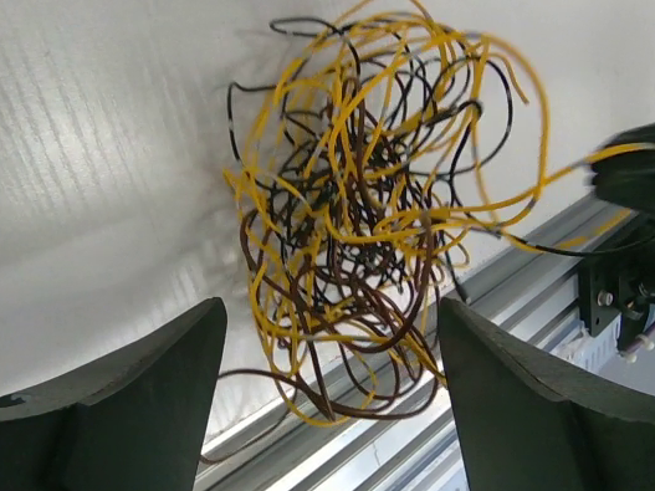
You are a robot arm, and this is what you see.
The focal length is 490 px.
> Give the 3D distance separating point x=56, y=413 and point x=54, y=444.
0.5 centimetres.
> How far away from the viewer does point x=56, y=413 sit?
6.4 centimetres.
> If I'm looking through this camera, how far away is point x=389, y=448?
27.7 centimetres.
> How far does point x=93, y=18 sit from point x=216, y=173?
6.4 centimetres.
